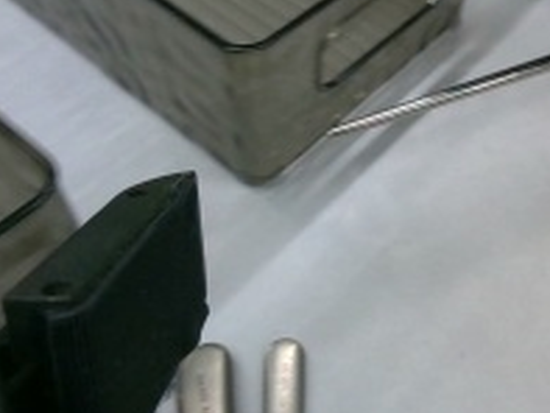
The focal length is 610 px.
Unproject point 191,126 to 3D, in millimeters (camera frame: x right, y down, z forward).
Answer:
(-33, -32, 252)

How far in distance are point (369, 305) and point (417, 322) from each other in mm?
18

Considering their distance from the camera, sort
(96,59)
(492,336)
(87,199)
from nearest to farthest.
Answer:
(492,336) < (87,199) < (96,59)

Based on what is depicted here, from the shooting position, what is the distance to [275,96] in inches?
8.26

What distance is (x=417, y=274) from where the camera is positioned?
225 millimetres

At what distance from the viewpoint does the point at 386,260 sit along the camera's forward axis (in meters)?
0.228

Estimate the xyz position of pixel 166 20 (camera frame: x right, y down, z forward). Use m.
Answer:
(-0.035, -0.061, 0.203)

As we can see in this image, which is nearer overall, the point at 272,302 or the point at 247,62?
the point at 247,62

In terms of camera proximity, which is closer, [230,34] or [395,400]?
[395,400]

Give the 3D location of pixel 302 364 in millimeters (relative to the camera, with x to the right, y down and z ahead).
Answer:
(10, 53, 210)

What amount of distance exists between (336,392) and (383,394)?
0.016 metres

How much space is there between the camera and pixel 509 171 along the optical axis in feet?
0.808

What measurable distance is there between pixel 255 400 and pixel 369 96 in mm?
139

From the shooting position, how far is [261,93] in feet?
0.666

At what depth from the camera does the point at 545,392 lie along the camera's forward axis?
19.8cm

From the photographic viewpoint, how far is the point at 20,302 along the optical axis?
69 mm

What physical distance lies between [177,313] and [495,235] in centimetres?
17.1

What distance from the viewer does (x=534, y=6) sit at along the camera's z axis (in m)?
0.301

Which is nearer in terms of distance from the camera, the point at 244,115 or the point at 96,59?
the point at 244,115

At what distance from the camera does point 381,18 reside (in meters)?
0.296

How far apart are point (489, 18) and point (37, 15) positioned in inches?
8.71

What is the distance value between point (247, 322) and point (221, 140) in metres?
0.068

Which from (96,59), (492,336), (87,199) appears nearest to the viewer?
(492,336)
